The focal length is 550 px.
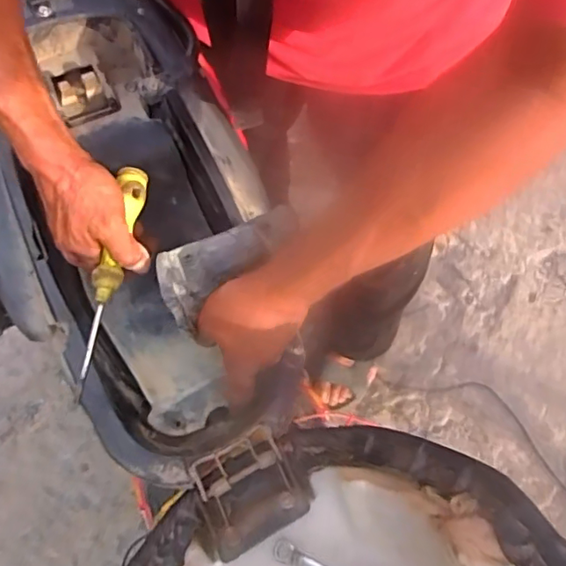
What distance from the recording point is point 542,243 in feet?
4.373

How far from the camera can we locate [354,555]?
0.449m

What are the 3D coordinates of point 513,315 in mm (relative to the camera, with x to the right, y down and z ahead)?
(510, 59, 1253)

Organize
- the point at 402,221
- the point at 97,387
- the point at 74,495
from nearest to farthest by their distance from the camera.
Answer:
1. the point at 402,221
2. the point at 97,387
3. the point at 74,495

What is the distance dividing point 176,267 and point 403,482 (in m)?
0.237

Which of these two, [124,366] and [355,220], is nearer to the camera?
[355,220]

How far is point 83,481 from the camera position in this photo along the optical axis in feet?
3.800

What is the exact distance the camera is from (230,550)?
17.93 inches

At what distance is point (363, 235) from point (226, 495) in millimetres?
253

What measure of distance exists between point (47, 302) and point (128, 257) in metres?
0.124

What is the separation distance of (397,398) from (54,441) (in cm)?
69.7

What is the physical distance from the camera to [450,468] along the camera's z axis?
0.392 meters

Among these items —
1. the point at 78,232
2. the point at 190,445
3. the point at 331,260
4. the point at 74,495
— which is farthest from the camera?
the point at 74,495

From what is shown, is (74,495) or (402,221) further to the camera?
(74,495)

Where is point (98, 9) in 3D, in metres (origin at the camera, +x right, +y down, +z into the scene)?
(-0.205, -0.305, 0.561)

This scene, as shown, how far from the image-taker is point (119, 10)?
0.564 meters

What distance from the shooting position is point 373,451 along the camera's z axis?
0.446 meters

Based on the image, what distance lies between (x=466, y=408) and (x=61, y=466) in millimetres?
817

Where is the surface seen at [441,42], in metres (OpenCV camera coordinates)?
(0.150, -0.231, 0.495)

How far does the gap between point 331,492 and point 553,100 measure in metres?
0.338

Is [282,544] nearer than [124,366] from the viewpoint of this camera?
Yes

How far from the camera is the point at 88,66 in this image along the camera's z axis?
0.555 m

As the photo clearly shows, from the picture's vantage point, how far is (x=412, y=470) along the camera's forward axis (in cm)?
41.0
